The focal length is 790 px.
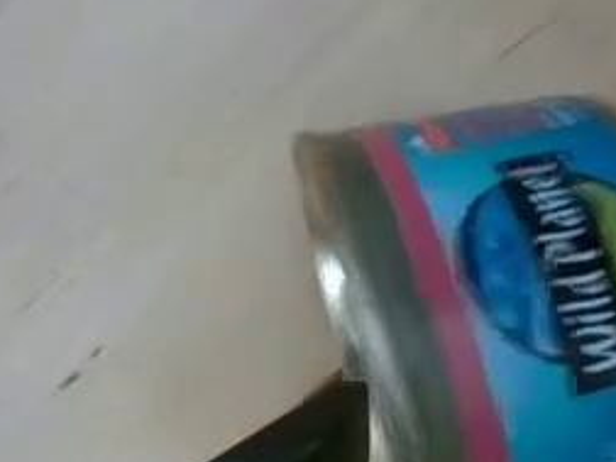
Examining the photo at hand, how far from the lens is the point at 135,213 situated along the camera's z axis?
15.6cm

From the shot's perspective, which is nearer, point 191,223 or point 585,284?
point 585,284

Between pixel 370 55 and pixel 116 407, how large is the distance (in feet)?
0.268

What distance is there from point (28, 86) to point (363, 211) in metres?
0.092

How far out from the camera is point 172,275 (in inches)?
6.11

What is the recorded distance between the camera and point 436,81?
6.02 inches

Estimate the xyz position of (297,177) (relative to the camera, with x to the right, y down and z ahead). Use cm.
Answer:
(-0.1, -1.0, 15.4)

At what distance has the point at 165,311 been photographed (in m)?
0.155

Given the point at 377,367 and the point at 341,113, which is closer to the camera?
the point at 377,367

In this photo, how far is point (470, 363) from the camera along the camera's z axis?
3.12 inches

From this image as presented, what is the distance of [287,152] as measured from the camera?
0.154 metres

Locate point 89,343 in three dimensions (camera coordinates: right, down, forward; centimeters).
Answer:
(-3.9, 2.1, 15.6)

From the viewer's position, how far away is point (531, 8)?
0.152 meters

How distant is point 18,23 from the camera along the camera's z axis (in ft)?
0.515

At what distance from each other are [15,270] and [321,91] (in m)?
0.065

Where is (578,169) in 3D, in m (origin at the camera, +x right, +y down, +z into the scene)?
(0.031, -0.007, 0.088)

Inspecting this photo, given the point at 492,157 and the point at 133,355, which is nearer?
the point at 492,157

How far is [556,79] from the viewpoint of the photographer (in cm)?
15.2

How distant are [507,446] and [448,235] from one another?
0.075 feet

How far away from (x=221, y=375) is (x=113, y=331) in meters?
0.021

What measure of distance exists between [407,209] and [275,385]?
77 mm
